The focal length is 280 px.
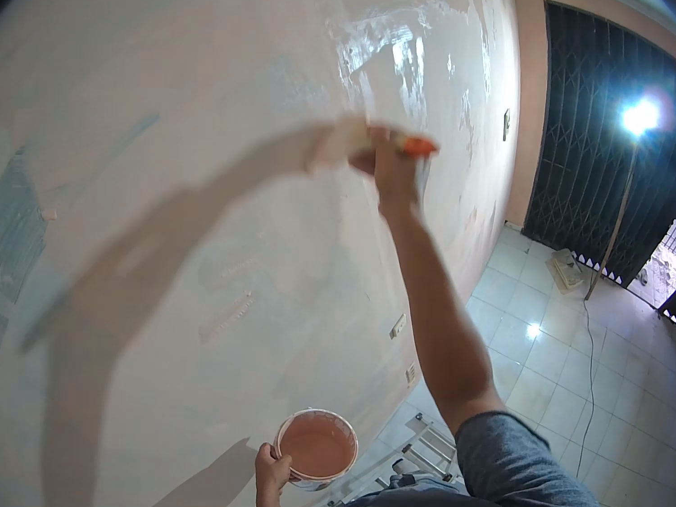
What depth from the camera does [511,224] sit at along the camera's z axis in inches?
108.55

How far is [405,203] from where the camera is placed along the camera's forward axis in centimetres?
29.7

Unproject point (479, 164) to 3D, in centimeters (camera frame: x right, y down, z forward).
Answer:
(66.6, -43.4, 115.3)

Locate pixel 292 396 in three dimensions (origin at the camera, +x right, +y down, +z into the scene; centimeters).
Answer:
(-11.5, 35.6, 62.4)

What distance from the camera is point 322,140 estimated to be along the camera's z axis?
1.336 ft

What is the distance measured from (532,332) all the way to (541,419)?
861mm

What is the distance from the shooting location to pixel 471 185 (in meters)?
1.162

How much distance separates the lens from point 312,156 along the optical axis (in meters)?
0.406

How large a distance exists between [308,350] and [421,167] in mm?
471

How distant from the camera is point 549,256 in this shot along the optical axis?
235.6 centimetres

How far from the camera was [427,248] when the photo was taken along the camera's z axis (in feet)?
0.978

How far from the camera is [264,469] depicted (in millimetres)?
396

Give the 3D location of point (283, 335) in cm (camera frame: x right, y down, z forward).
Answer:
(-10.6, 15.8, 51.5)

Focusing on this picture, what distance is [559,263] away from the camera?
7.286 feet

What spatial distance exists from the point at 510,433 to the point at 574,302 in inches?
107.66

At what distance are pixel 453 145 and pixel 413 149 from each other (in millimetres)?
685
